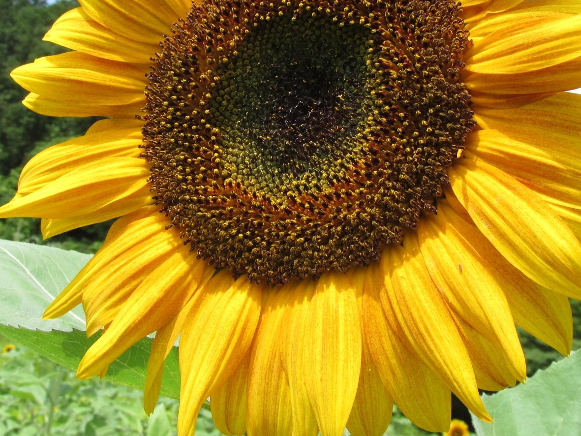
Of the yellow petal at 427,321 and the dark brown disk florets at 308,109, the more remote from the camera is the dark brown disk florets.
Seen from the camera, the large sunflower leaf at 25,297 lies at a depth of 38.0 centimeters.
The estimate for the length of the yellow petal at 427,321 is 6.7 centimeters.
